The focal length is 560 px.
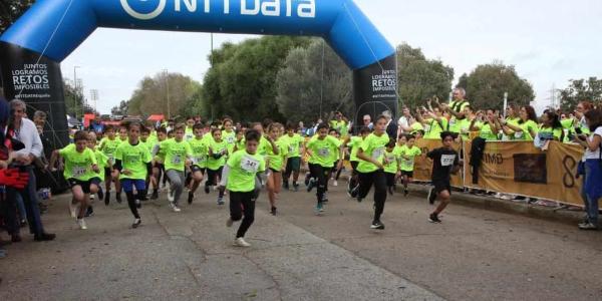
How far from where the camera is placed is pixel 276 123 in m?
11.1

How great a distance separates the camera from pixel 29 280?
5.52 meters

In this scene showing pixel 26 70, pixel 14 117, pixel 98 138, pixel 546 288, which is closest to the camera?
pixel 546 288

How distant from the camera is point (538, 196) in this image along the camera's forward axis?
971 centimetres

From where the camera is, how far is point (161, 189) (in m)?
15.0

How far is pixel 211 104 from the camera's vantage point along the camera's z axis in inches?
2495

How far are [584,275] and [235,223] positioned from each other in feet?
16.5

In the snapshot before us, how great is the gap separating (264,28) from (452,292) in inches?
437

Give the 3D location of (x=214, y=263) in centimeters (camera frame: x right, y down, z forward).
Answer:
(-94, 123, 608)

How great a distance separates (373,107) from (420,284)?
1039 cm

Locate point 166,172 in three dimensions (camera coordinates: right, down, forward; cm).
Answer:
(-272, 43, 1127)

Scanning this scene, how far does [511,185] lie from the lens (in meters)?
10.4

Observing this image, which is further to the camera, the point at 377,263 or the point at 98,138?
the point at 98,138

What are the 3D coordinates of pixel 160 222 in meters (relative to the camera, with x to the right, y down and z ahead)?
(-2.32, 1.18, 9.20)

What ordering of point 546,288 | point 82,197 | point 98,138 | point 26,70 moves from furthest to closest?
point 98,138
point 26,70
point 82,197
point 546,288

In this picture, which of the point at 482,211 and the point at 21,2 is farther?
the point at 21,2

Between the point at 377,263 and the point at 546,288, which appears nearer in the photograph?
the point at 546,288

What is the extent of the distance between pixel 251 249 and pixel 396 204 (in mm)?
5227

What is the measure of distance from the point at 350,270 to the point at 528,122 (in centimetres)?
635

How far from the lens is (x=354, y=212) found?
10.2 metres

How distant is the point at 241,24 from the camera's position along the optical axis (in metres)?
14.5

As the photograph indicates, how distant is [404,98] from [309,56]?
13.1 meters

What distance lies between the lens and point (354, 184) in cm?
1231
